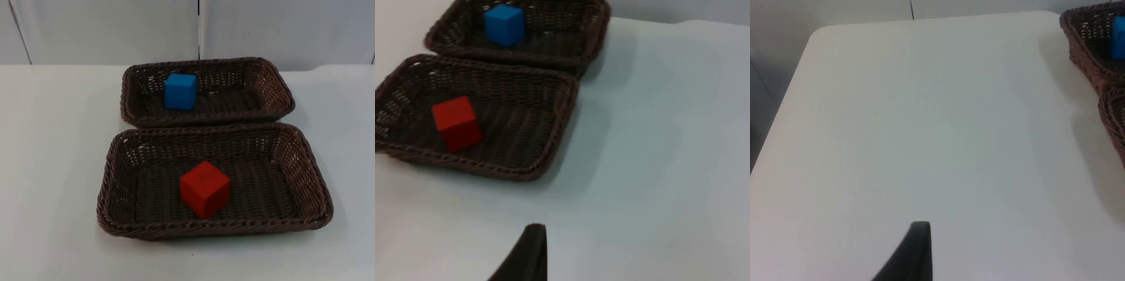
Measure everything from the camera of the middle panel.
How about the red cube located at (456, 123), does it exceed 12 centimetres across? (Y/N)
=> N.
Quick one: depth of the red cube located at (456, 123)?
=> I'd say 471 millimetres.
